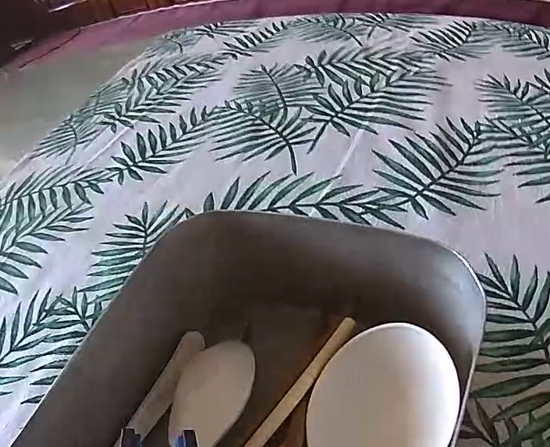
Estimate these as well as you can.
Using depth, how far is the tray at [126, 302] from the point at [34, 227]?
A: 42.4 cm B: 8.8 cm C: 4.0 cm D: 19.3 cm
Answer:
D
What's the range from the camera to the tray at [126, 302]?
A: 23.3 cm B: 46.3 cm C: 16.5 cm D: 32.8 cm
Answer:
C
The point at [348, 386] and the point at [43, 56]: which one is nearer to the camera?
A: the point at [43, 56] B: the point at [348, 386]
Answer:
B
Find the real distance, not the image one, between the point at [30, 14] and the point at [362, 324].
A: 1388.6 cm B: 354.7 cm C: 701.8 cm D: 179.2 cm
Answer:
D
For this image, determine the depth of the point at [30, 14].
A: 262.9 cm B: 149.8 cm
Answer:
B
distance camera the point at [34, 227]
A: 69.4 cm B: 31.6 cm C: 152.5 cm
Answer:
B
